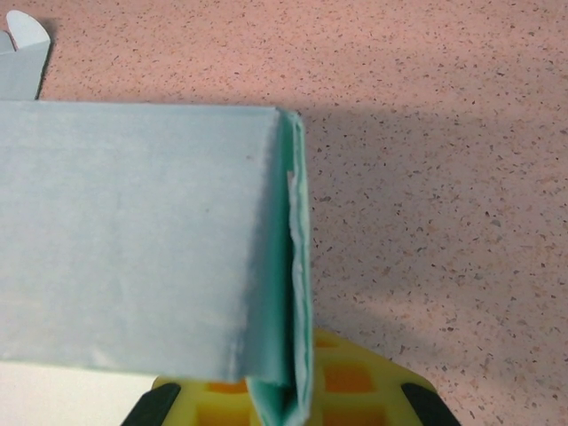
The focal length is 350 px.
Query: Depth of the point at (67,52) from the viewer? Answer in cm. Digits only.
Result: 33.4
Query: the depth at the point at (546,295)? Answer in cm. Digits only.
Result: 18.2
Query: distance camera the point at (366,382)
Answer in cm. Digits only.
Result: 6.7
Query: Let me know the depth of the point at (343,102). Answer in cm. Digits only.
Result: 25.6
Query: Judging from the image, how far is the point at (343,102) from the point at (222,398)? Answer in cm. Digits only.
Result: 23.5
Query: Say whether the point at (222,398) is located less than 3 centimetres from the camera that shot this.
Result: No
